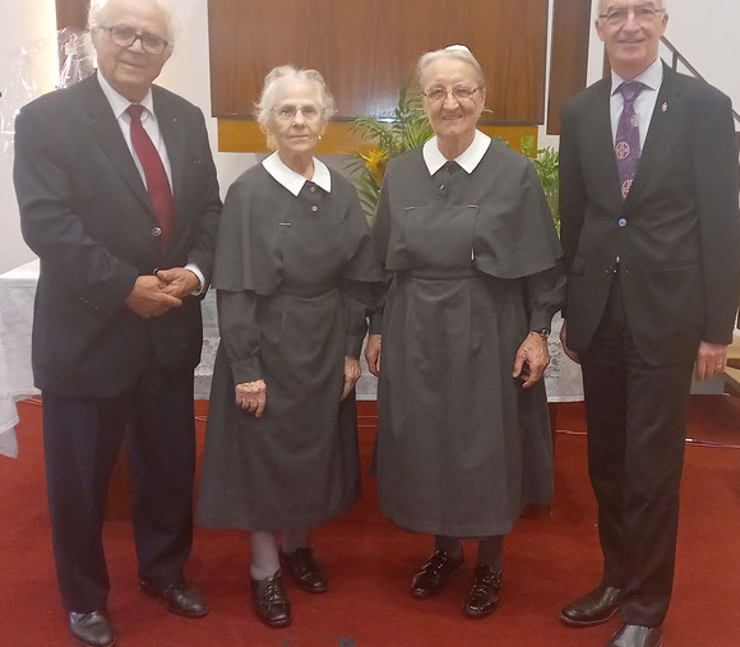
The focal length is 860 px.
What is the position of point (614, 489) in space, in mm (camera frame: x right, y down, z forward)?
(637, 433, 2235)

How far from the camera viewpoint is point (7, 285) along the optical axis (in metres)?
2.71

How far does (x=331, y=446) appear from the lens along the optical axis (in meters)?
2.27

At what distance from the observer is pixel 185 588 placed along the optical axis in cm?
239

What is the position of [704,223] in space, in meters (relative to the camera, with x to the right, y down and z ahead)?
(0.73, -0.22, 1.89)

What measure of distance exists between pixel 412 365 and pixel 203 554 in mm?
1047

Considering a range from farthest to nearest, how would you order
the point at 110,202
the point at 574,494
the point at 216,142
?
the point at 216,142 > the point at 574,494 > the point at 110,202

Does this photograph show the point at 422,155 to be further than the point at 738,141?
No

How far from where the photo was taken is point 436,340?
2.16 metres

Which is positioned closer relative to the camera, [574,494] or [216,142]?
[574,494]

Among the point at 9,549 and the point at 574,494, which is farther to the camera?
the point at 574,494

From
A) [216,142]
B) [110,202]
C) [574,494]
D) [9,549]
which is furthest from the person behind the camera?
[216,142]

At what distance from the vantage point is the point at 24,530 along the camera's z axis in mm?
2898

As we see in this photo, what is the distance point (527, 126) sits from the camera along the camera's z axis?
371cm

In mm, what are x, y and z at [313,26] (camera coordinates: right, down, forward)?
(-238, -1243, 3587)

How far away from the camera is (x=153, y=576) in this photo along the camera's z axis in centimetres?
241

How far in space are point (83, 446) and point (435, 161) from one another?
112 cm

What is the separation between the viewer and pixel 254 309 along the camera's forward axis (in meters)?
2.14

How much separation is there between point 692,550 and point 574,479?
2.18 feet

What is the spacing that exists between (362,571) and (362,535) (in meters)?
0.26

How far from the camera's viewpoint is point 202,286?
2138 millimetres

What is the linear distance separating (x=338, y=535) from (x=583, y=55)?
6.71 feet

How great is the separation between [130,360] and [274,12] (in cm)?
203
